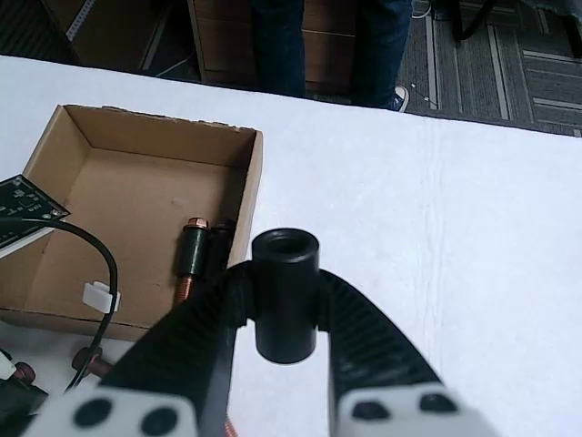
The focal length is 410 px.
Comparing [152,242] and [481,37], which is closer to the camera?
[152,242]

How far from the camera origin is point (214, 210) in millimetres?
328

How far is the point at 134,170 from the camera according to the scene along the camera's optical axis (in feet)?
1.119

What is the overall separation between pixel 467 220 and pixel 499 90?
1.093 meters

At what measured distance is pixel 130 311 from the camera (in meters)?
0.286

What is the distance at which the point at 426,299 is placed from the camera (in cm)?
30.2

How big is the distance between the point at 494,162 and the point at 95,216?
338 mm

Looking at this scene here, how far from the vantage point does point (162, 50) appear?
127.0 cm

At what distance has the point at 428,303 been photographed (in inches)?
11.82

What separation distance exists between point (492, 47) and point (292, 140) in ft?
4.091

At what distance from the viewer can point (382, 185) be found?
1.137 feet

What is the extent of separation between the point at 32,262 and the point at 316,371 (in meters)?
0.216

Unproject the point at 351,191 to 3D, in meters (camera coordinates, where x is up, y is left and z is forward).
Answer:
(0.023, -0.044, 0.342)

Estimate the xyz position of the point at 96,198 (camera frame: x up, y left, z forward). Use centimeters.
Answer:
(1.6, 16.1, 32.8)

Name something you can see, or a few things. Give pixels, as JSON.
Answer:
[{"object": "sleeve", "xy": [284, 310]}]

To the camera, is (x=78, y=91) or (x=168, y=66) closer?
(x=78, y=91)

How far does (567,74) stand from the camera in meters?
1.294

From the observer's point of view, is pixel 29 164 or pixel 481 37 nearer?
pixel 29 164
